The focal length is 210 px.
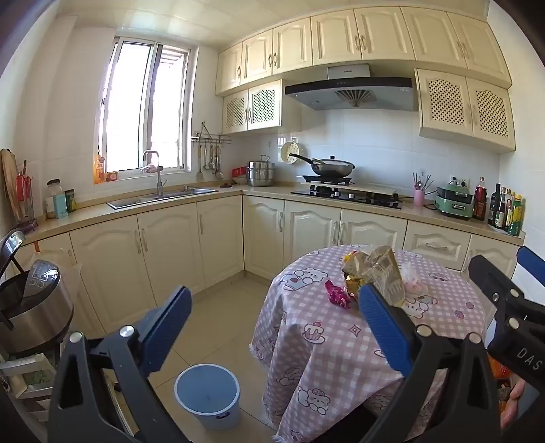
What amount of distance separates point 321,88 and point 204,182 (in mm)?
1393

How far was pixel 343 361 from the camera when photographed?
276 millimetres

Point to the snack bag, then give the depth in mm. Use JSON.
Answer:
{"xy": [382, 269], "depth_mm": 369}

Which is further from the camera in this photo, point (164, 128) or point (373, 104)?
point (164, 128)

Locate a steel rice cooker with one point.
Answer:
(34, 300)

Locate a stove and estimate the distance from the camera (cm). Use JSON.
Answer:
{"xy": [347, 196], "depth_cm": 129.2}

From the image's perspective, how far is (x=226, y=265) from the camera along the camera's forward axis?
5.426ft

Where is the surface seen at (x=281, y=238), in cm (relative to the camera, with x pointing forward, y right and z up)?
(151.5, 5.4, -7.7)

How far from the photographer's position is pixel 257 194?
1560mm

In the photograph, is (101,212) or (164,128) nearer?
(101,212)

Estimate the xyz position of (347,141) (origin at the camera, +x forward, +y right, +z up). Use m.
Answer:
(1.591, 0.619, 0.727)

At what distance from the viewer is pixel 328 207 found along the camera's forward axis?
1.248m

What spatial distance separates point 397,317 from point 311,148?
1912mm

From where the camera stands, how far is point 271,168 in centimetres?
193.4

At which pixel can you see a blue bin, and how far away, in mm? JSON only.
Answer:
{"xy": [207, 392], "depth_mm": 674}

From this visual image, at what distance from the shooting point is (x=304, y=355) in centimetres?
38.3

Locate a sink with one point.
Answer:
(160,198)

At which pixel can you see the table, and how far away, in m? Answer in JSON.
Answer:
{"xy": [324, 344], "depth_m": 0.307}

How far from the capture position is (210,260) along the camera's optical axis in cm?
150.2

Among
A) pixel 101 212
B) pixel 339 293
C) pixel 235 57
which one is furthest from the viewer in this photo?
pixel 235 57

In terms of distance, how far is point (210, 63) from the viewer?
1640mm

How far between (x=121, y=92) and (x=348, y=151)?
2066 mm

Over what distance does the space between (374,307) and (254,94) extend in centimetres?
205.5
